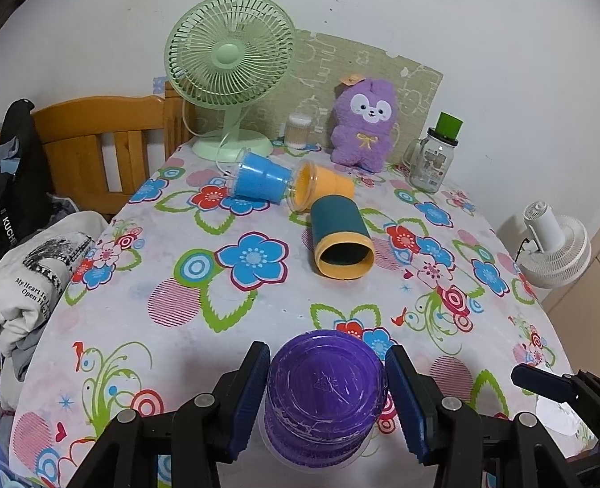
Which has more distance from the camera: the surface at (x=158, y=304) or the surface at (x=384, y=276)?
the surface at (x=384, y=276)

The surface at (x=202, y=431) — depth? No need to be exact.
~6cm

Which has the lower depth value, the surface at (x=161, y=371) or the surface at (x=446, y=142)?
the surface at (x=161, y=371)

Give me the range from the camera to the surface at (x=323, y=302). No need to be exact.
~28cm

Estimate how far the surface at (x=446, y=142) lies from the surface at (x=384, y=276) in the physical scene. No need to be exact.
~37cm

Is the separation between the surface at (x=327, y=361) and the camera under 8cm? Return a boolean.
false

